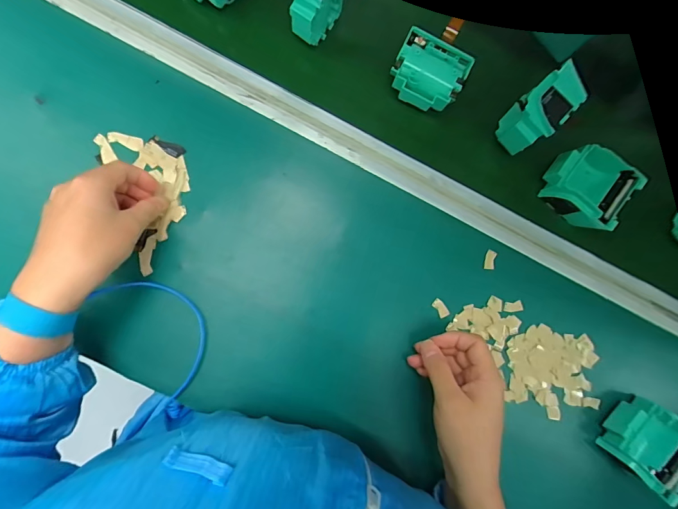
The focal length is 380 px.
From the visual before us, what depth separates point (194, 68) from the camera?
408mm

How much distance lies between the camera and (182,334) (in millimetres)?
375

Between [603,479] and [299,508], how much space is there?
0.440m

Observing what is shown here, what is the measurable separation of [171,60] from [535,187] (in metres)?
0.430

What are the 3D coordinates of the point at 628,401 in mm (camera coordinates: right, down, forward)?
(288, 147, 379)

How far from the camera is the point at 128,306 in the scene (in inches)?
15.21

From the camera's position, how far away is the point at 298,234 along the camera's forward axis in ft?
2.401

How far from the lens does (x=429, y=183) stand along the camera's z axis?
16.19 inches

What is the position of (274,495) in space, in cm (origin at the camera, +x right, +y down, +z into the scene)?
(-3.9, 14.7, 23.3)

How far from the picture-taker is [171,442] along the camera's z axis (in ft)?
0.776

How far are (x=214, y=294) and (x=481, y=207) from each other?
0.527 meters

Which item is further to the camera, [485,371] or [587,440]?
[587,440]

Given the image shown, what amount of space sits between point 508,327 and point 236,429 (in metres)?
0.291

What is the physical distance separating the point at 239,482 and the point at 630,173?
0.455 meters

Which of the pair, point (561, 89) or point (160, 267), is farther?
point (160, 267)

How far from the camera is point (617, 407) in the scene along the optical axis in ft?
1.237

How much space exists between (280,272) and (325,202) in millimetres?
161

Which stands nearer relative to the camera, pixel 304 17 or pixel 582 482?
pixel 304 17

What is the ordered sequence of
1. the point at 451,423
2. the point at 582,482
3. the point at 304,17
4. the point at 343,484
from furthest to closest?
the point at 582,482 → the point at 304,17 → the point at 451,423 → the point at 343,484

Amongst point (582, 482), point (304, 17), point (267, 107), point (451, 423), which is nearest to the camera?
point (451, 423)

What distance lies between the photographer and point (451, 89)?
1.272 feet

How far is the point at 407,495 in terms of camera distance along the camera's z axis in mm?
291

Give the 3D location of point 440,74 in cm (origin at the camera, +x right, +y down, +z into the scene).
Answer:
(10.3, -18.4, 38.9)
